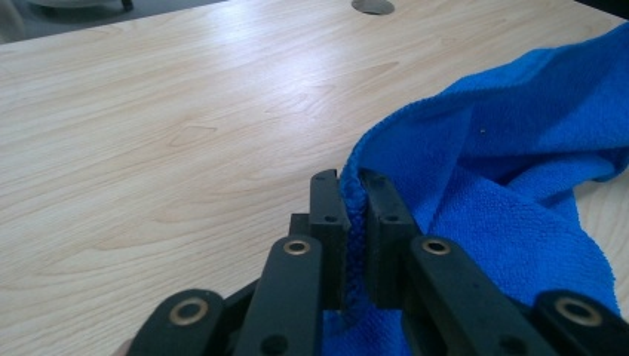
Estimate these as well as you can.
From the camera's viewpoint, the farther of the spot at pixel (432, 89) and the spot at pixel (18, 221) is the spot at pixel (432, 89).
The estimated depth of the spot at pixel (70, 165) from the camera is 18.9 cm.
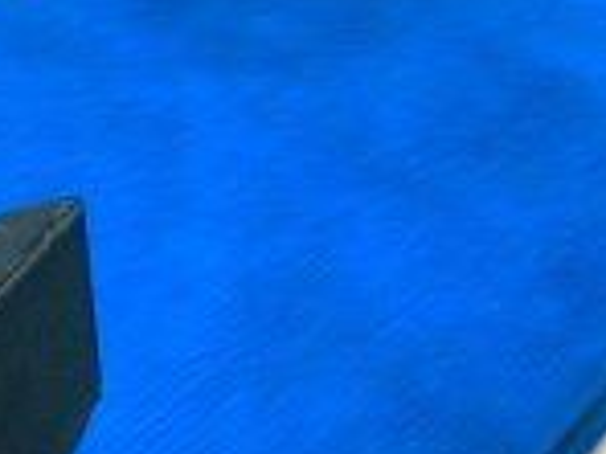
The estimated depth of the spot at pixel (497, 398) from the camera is 14.0 cm.
